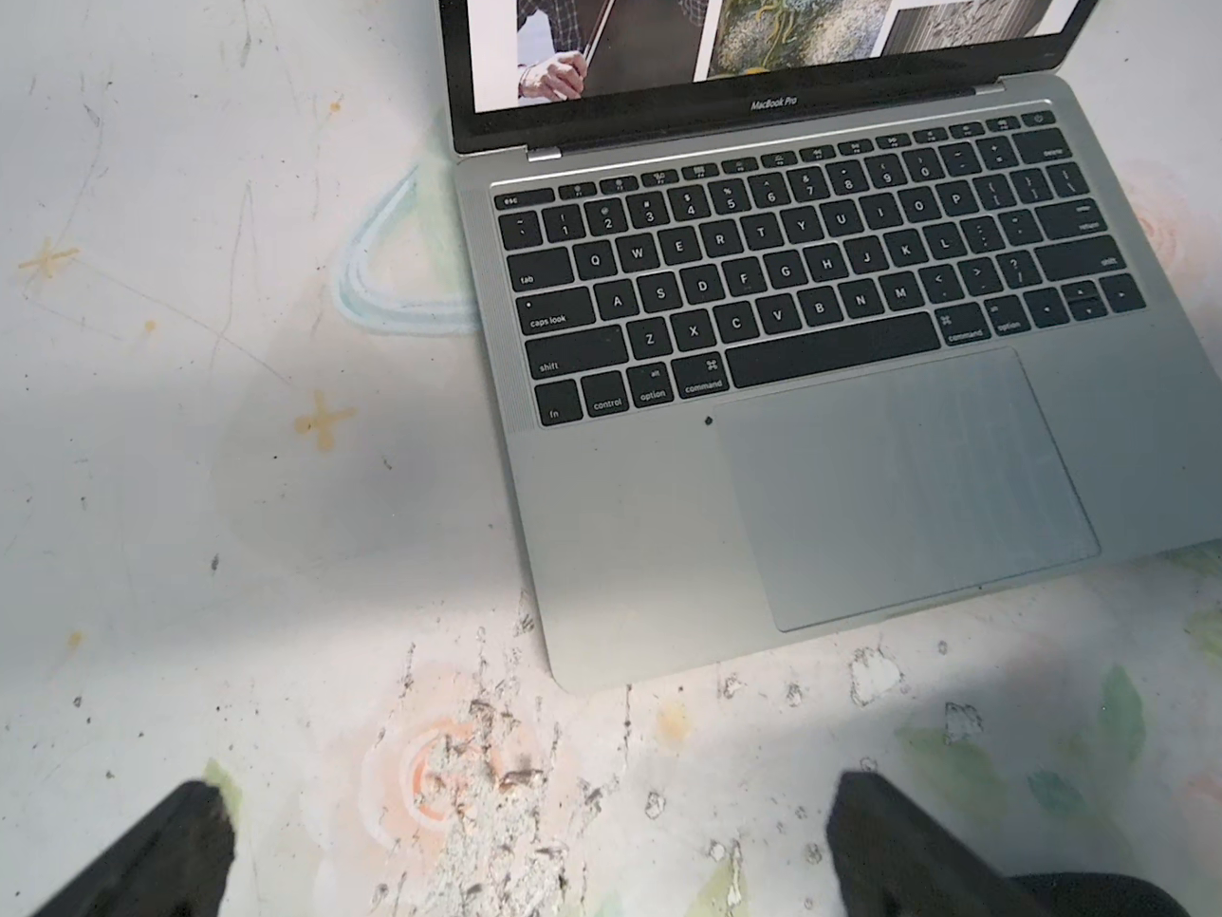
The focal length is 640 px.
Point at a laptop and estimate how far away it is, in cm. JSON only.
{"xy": [624, 544], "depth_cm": 24.4}
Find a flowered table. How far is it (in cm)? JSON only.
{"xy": [33, 309], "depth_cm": 26.2}
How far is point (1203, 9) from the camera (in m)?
0.346
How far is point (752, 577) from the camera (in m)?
0.244
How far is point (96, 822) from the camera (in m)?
0.214
